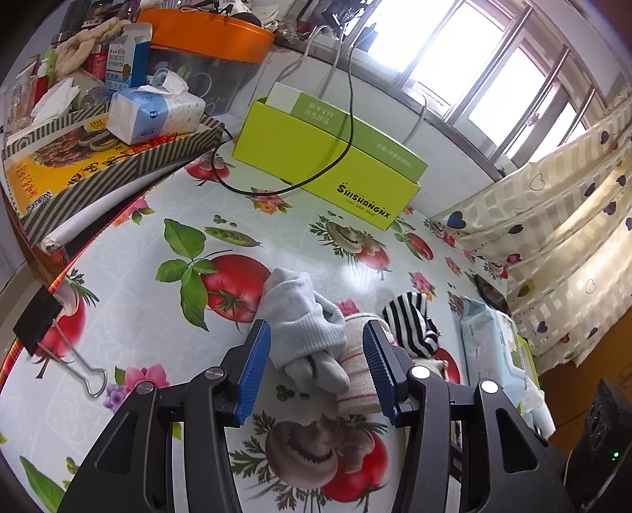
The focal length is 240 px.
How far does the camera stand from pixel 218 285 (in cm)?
18.4

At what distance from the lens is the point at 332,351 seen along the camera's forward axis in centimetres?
14.5

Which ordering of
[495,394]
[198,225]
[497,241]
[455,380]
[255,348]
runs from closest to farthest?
1. [495,394]
2. [255,348]
3. [198,225]
4. [455,380]
5. [497,241]

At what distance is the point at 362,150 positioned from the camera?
30.0 centimetres

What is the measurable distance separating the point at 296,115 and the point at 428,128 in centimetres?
32.2

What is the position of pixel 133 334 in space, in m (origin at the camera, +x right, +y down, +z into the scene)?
(-0.121, 0.047, 0.125)

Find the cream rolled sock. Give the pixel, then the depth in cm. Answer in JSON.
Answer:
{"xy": [356, 379], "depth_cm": 14.5}

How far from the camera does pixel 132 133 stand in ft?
0.686

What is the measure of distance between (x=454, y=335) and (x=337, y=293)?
0.651ft

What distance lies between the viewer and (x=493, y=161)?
1.389 feet

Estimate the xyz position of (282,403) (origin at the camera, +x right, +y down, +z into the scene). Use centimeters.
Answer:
(-2.2, 9.5, 14.7)

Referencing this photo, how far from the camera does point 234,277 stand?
0.645 feet

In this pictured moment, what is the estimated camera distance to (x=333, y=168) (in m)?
0.322

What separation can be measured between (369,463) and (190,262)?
21.7 cm

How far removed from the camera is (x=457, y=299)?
36.6 cm

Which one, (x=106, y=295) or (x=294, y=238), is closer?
(x=106, y=295)

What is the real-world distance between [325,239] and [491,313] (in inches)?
9.67

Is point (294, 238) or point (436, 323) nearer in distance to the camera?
point (294, 238)
